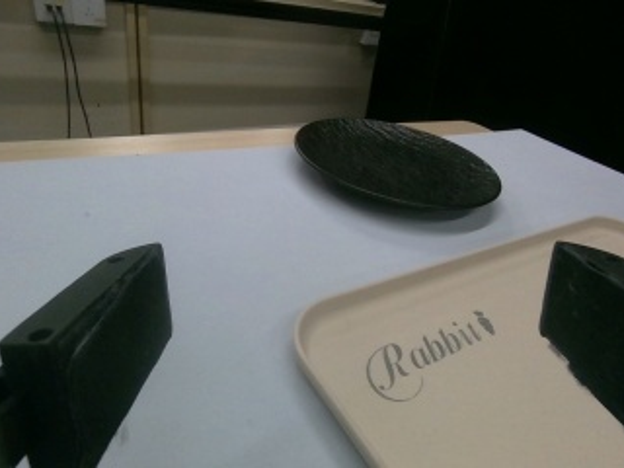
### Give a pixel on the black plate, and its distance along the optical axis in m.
(x=398, y=162), 0.450 metres

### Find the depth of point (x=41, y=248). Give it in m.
roughly 0.257 metres

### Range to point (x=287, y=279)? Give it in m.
roughly 0.271 metres

